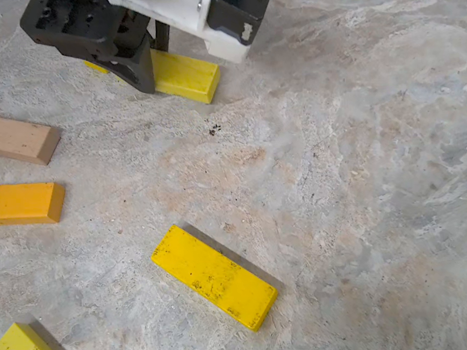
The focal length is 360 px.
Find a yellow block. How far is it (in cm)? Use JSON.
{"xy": [185, 255], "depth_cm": 26.3}
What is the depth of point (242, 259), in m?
0.271
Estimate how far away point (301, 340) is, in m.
0.245
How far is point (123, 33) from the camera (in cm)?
24.2
